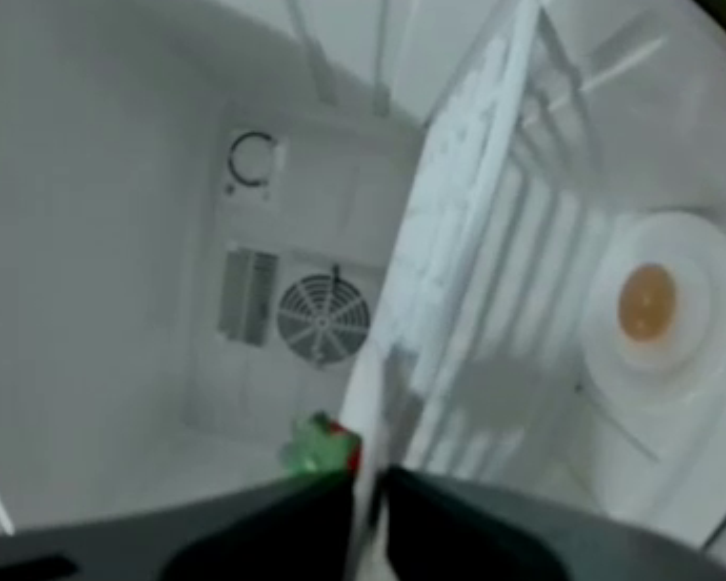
Prompt: Is point 442,211 farther from the camera than point 301,293, or is it the other way around?
Response: I'd go with point 301,293.

Prompt: How far away does point 228,123 sit from the point where this was shot?
Response: It's 24.5cm away.

Prompt: Point 194,99 and point 537,481: which one is nearer to the camera?
Response: Looks like point 194,99.

Prompt: distance camera point 287,348
Response: Looks like 28.5cm.

Prompt: How far away from the viewer does point 350,287 sit?
Response: Roughly 26.8cm.

